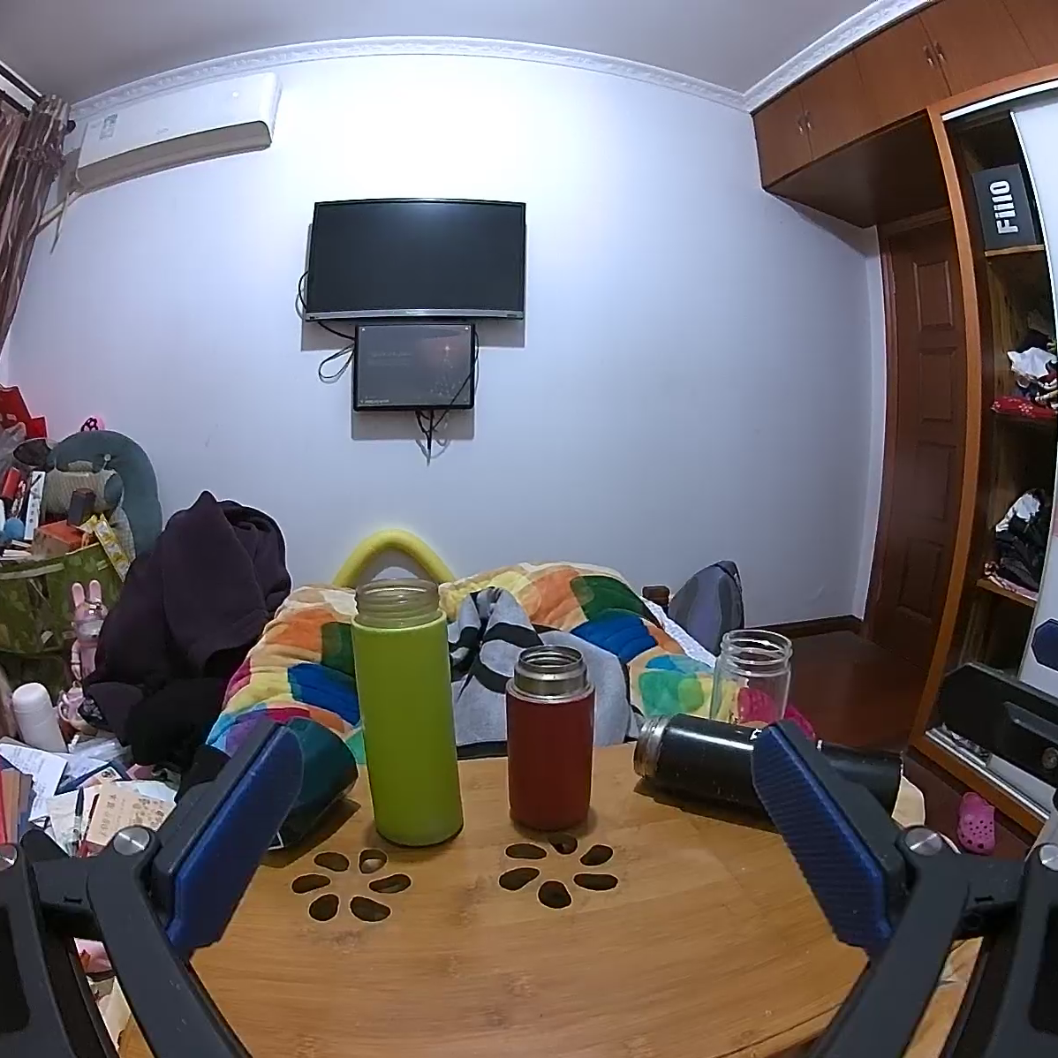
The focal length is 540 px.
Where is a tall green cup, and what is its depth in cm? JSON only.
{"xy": [397, 631], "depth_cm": 31.0}
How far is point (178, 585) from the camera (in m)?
0.859
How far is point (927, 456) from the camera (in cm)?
187.2
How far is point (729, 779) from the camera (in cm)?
35.8
